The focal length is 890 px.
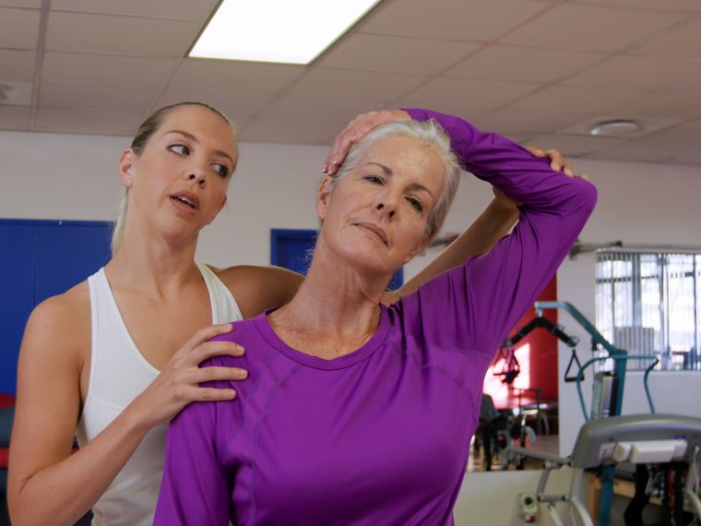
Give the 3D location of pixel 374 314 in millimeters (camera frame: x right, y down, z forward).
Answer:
(36, 79, 1378)

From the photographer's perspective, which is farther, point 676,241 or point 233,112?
point 676,241

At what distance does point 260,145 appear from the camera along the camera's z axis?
6304 mm

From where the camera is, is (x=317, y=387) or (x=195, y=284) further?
(x=195, y=284)

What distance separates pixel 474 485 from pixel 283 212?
2.26 metres

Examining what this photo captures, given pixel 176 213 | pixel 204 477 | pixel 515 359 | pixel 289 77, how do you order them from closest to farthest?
pixel 204 477 < pixel 176 213 < pixel 289 77 < pixel 515 359

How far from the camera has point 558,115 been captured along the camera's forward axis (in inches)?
218

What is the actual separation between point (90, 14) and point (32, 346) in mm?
2576

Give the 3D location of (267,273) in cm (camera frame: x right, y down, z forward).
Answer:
(-16, 2, 169)

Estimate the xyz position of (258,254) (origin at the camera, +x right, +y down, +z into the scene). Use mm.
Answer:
(-646, -62, 6230)

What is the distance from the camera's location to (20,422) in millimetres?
1303

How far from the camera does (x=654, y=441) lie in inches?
176

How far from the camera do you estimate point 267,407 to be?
1196 millimetres

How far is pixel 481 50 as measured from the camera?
4144mm

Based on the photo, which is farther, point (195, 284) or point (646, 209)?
point (646, 209)

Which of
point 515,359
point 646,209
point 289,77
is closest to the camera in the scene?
point 289,77

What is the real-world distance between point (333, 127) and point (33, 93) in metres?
1.91

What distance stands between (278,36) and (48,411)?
9.64 feet

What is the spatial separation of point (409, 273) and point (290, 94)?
6.50 feet

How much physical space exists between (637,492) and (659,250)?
2.86 metres

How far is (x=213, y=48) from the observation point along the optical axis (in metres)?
4.13

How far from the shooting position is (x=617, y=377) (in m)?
5.65

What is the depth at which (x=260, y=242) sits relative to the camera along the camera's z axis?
6234 mm
